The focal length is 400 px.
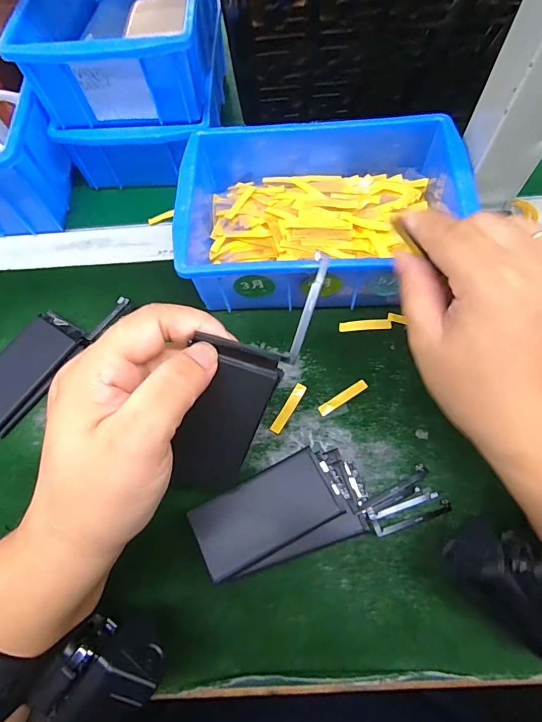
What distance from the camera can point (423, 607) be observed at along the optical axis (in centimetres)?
22.8

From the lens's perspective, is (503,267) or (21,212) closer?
(503,267)

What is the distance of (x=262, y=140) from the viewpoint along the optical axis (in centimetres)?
31.3

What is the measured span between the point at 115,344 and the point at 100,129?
25.4 centimetres

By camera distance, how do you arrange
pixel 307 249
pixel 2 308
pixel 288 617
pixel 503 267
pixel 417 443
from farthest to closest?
pixel 2 308 → pixel 307 249 → pixel 417 443 → pixel 288 617 → pixel 503 267

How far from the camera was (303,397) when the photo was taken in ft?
0.927

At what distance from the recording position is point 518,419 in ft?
0.543

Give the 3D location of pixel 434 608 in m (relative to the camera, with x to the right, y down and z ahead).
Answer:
(0.093, 0.141, 0.227)

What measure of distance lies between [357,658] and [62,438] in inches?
7.80

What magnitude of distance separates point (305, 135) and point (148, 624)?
335 mm

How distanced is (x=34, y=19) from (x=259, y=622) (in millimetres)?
448

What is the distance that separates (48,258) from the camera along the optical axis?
345mm

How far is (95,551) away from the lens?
0.486ft

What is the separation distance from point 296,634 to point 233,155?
0.339 m

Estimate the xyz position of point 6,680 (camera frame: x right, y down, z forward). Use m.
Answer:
(-0.104, 0.125, 0.156)

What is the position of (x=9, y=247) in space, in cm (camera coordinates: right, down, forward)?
(-23.0, -10.0, 35.2)

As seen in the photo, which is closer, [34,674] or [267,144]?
[34,674]

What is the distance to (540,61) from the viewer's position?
0.207 m

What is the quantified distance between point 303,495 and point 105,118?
320 millimetres

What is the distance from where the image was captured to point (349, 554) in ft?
0.793

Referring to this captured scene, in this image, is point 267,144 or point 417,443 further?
point 267,144

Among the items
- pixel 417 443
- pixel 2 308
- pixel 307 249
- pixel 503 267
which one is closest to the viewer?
pixel 503 267

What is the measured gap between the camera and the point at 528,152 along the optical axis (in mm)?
258
